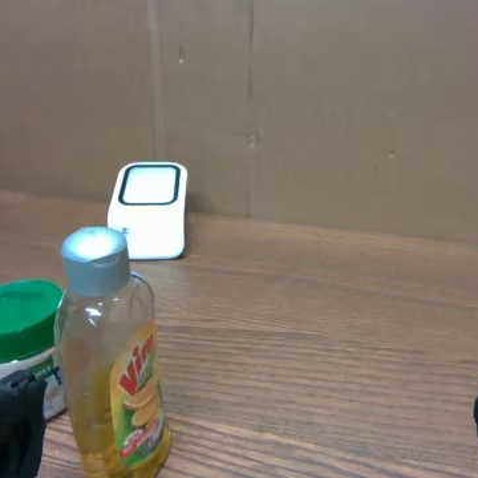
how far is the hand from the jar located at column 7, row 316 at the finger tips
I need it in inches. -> 10.0
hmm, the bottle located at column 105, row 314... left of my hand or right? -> left
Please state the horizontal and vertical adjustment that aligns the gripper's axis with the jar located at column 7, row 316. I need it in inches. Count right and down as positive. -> (-6.8, 3.6)
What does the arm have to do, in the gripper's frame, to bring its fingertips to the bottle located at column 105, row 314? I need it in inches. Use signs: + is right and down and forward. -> (-3.2, 2.0, 4.1)
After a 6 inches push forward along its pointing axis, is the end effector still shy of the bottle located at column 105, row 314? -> no
